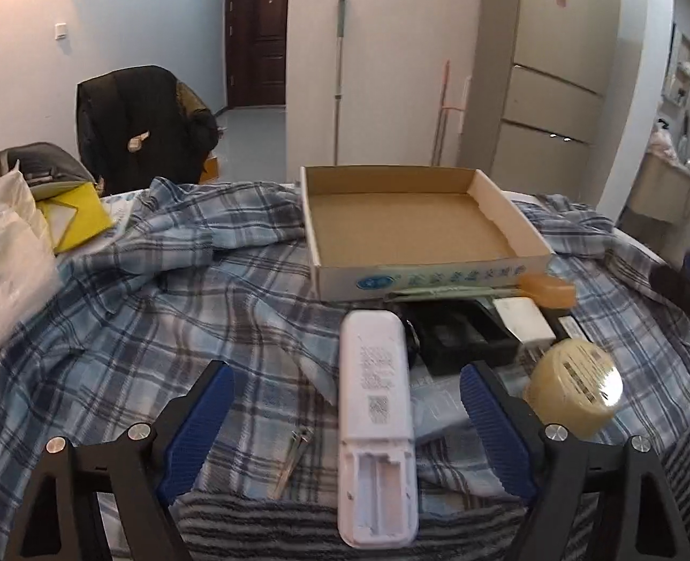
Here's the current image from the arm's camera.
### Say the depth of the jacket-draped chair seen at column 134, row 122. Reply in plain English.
The distance between the lens and the jacket-draped chair seen at column 134, row 122 is 1.035 metres.

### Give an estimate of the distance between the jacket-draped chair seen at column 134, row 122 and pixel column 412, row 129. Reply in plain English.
The 3D distance between the jacket-draped chair seen at column 134, row 122 and pixel column 412, row 129 comes to 1.348 metres.

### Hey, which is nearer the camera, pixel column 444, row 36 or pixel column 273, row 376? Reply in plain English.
Weighing pixel column 444, row 36 against pixel column 273, row 376 for camera distance, the nearer is pixel column 273, row 376.

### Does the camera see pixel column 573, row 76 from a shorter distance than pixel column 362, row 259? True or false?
False

